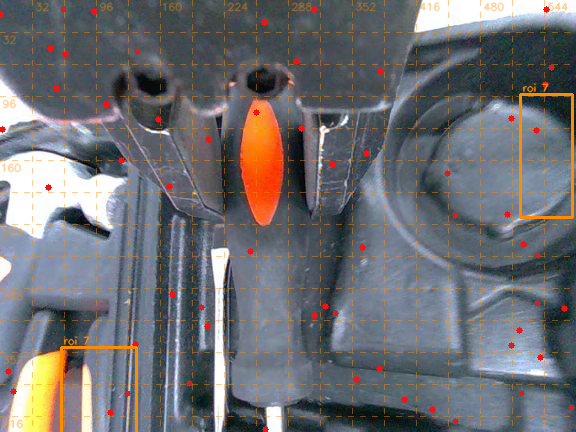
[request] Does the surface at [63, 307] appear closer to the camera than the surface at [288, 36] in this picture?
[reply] Nope.
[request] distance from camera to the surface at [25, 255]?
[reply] 0.135 m.
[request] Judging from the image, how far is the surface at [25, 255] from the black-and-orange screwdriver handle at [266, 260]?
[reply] 0.104 m.
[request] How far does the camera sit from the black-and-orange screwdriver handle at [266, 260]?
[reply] 0.094 m.
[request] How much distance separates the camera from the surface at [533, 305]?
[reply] 0.076 m.
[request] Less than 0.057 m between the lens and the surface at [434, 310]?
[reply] Nope.
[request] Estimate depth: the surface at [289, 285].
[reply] 0.094 m.
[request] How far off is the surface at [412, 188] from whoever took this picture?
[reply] 0.086 m.
